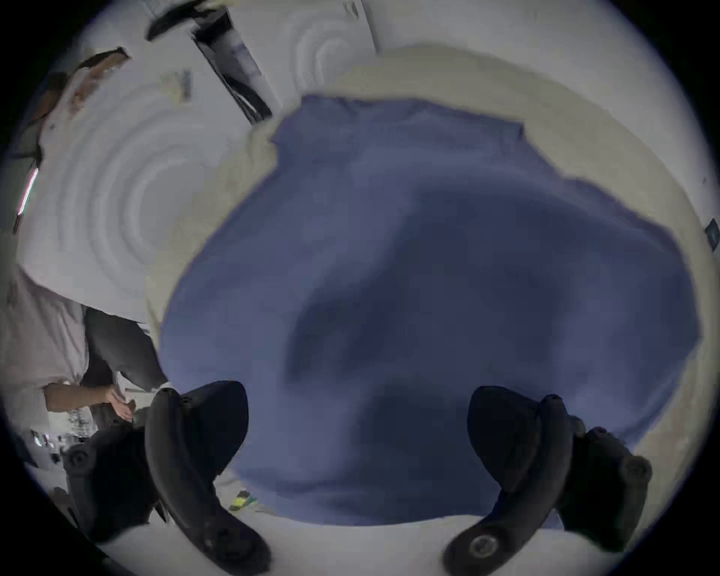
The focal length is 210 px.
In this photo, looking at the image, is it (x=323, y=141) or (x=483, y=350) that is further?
(x=323, y=141)

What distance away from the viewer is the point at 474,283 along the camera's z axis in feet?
0.390

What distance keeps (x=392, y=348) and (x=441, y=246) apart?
73mm

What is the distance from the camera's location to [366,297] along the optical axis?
134 mm

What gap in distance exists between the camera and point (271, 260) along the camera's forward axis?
0.538ft

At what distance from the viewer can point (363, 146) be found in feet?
0.608

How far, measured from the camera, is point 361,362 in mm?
122

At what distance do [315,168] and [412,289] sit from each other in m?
0.156

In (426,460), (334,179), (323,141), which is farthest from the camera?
(323,141)

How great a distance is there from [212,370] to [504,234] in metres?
0.256

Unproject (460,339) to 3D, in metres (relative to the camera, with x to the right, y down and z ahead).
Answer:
(0.057, 0.029, 0.111)

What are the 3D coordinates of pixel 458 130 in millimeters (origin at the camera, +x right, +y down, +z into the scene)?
(103, -167, 167)

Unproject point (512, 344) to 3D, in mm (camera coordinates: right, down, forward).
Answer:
(89, 33, 101)

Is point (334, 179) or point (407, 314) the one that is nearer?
point (407, 314)

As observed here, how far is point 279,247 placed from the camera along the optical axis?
0.544 ft

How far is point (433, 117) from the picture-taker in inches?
7.16

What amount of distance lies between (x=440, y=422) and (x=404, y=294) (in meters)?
0.080

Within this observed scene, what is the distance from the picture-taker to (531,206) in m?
0.124

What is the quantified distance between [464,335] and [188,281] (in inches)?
10.67

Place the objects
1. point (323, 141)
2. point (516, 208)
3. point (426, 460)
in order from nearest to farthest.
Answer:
point (426, 460), point (516, 208), point (323, 141)

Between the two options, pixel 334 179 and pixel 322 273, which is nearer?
pixel 322 273

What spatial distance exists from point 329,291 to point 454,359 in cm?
9.0

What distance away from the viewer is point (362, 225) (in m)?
0.153
